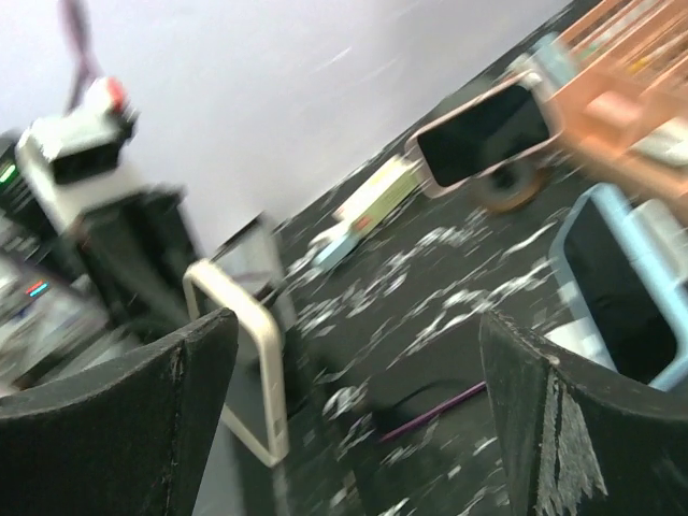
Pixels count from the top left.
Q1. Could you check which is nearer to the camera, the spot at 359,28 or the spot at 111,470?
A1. spot at 111,470

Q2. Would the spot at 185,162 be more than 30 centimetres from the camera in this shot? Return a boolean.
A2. True

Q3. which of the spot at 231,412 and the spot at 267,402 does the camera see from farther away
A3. spot at 231,412

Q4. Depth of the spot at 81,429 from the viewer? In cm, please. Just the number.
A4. 7.4

